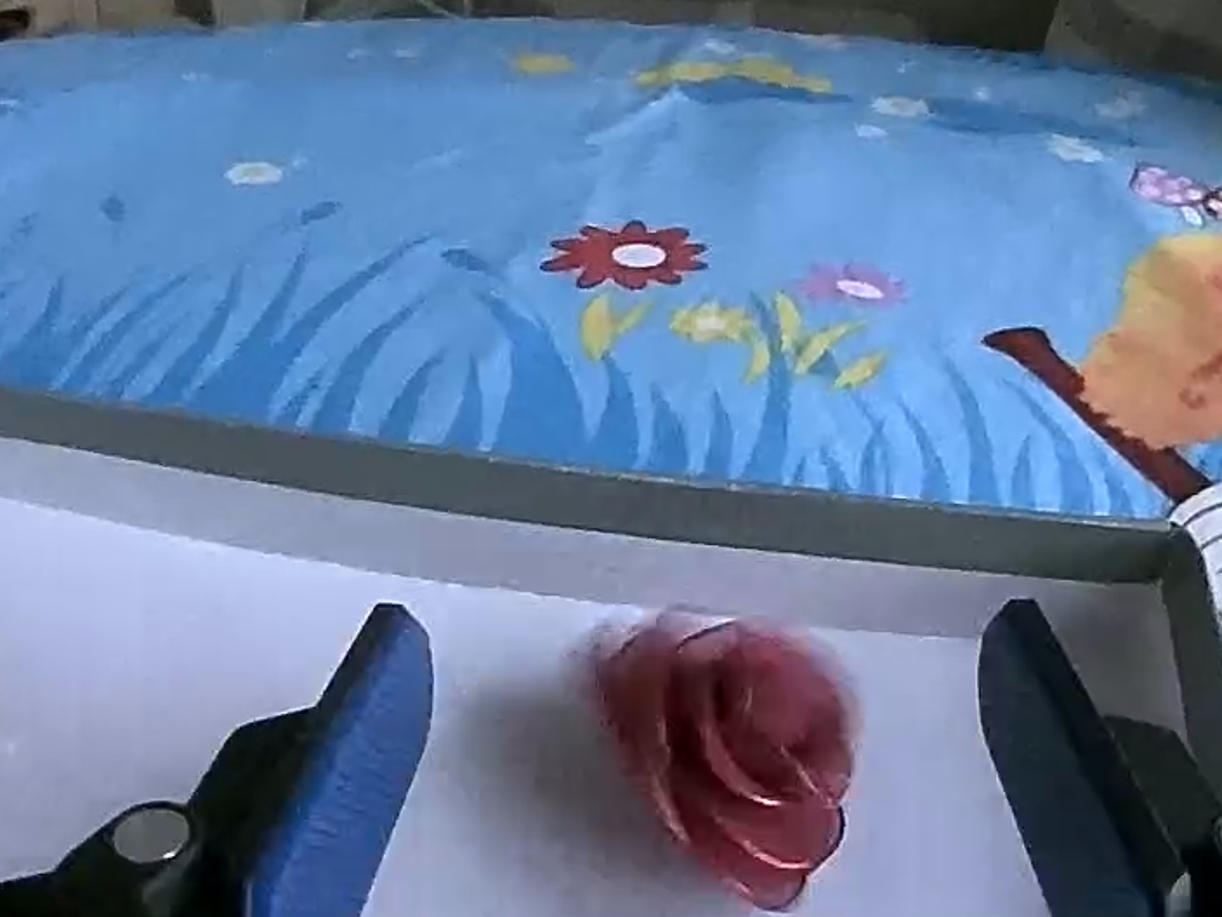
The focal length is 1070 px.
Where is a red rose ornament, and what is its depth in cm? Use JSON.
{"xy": [729, 751], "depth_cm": 14.3}
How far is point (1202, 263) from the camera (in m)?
0.29
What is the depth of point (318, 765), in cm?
8.4
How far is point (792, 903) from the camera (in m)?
0.14
